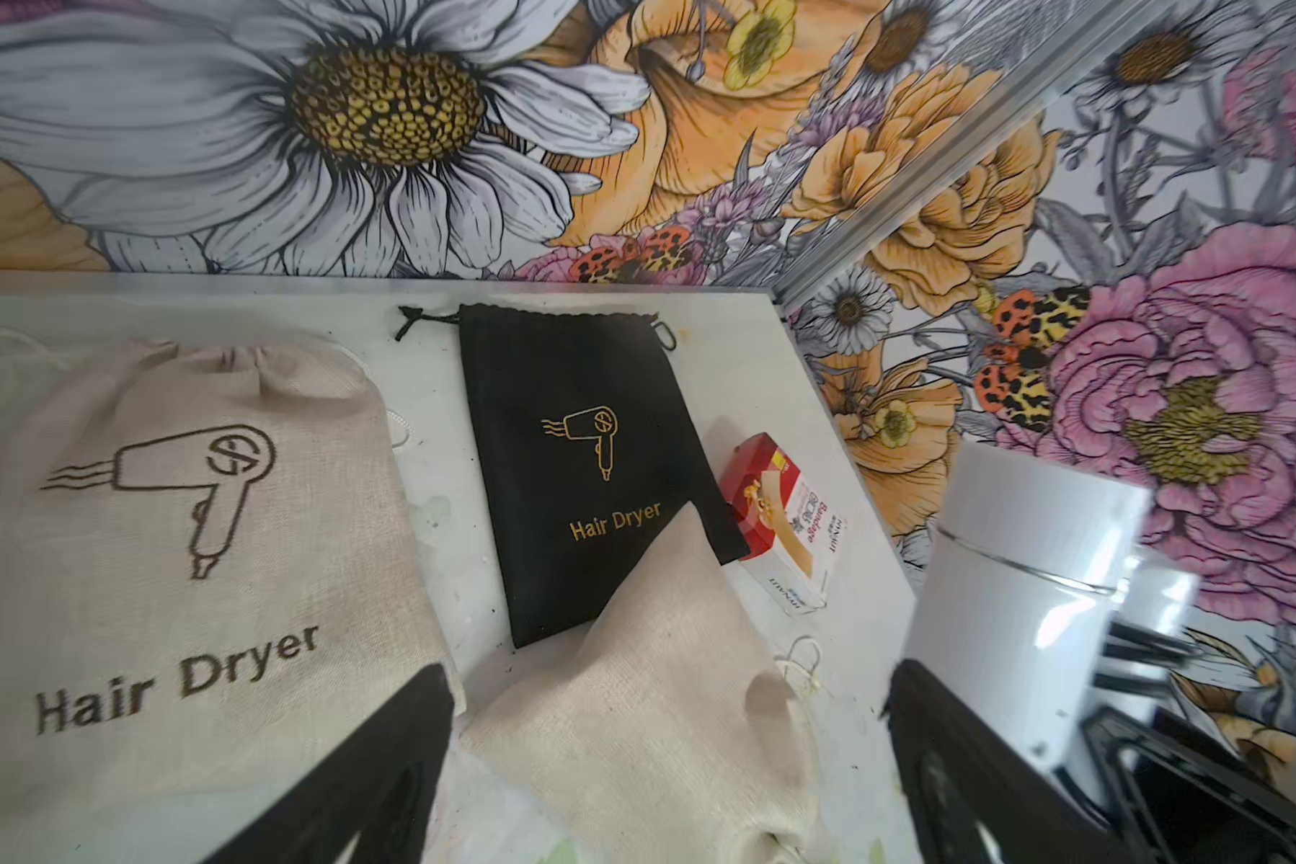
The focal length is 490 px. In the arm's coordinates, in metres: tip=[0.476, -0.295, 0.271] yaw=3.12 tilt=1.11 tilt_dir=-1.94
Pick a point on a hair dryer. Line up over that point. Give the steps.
Hair dryer: pixel (1027, 599)
Where the gripper would land: (421, 712)
Error right in the picture ≈ 0.157 m
Error up in the picture ≈ 0.032 m
Picture right, in the arm's axes = (cos(yaw), sin(yaw)) = (cos(3.12), sin(3.12)) = (-1.000, 0.022)
Picture up, in the arm's axes = (-sin(yaw), cos(yaw)) = (-0.022, -1.000)
Move = error right × picture right + error up × picture up = 0.157 × (-1.000, 0.022) + 0.032 × (-0.022, -1.000) = (-0.158, -0.029) m
Target = tip + move = (0.476, -0.295) + (-0.158, -0.029) = (0.318, -0.324) m
Length of the move = √((-0.158)² + (-0.029)²) = 0.161 m
Already lined up (within 0.02 m)? 0.161 ≥ 0.02, so no
